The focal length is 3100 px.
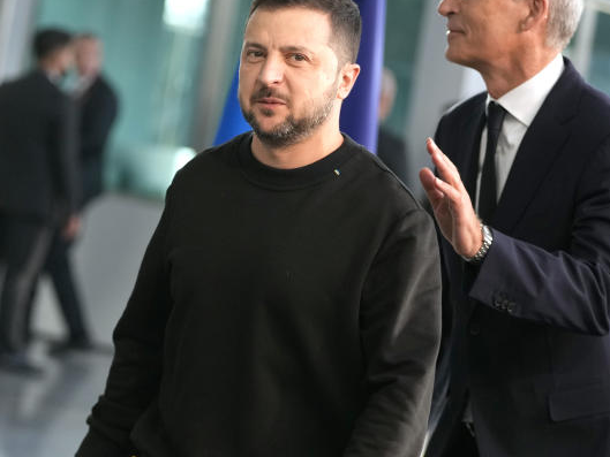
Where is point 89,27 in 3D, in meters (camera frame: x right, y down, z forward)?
(-1.44, -1.35, 20.78)

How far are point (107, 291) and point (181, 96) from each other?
143 cm

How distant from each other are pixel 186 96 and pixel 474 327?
604 inches

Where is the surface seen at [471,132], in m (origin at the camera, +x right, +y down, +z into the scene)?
(0.29, -0.17, 5.46)

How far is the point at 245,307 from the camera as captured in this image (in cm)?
434

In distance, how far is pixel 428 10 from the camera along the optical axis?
19201 mm

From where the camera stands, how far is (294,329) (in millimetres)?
4327

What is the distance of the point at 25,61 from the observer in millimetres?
20738

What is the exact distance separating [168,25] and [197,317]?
640 inches

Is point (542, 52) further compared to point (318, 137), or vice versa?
point (542, 52)

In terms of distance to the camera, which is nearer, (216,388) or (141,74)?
(216,388)

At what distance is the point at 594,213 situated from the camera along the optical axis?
497 centimetres

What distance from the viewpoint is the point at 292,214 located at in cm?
434

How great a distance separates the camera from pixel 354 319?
4329mm

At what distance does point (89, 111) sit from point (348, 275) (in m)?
13.9

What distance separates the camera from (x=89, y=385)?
16891 mm

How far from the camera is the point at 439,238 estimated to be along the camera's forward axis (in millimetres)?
5952

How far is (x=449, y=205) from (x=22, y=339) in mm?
13664

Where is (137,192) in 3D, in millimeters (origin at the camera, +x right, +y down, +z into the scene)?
(-1105, -236, 20518)

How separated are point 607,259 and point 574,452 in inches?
17.7

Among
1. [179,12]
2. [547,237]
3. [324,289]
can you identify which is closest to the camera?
[324,289]

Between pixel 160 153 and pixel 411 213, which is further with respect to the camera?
pixel 160 153

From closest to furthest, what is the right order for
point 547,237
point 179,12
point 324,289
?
1. point 324,289
2. point 547,237
3. point 179,12
